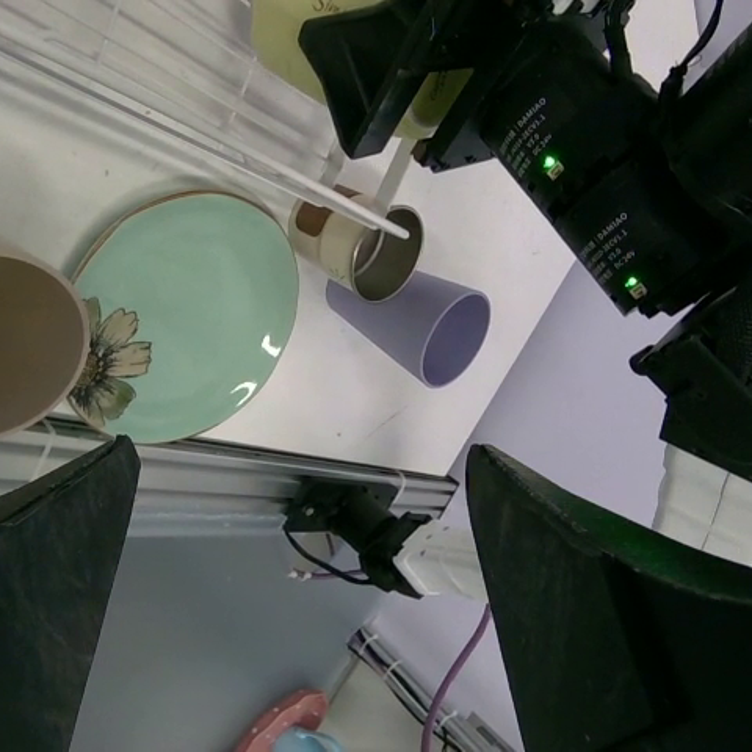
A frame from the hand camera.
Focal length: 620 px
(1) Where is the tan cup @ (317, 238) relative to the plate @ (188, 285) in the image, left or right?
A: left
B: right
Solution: B: right
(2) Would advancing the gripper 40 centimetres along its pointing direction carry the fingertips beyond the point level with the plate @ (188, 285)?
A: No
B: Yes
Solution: B: Yes
